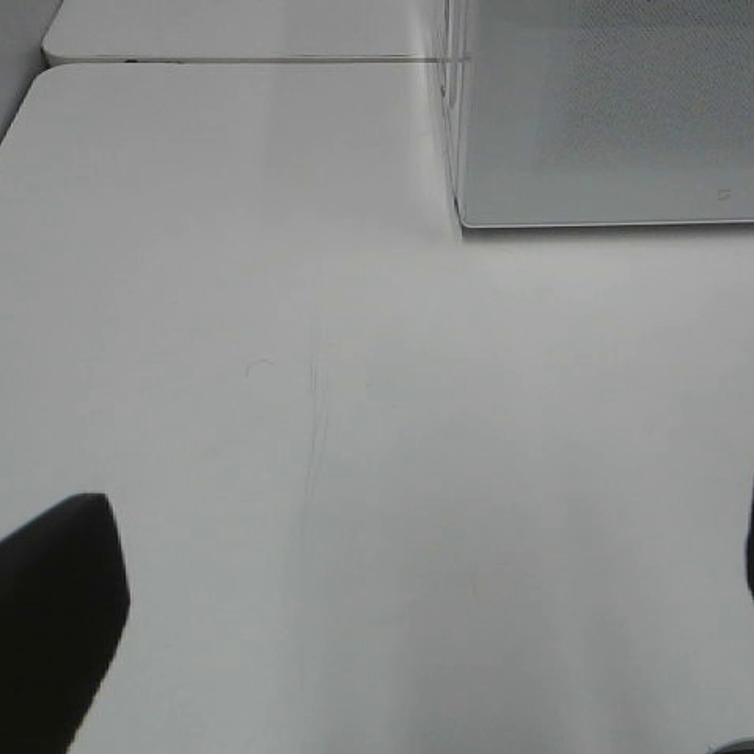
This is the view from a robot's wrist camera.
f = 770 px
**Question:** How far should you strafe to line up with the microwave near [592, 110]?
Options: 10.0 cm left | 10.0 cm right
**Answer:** 10.0 cm right

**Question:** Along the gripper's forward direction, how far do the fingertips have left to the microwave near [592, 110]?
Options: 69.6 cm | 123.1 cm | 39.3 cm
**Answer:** 39.3 cm

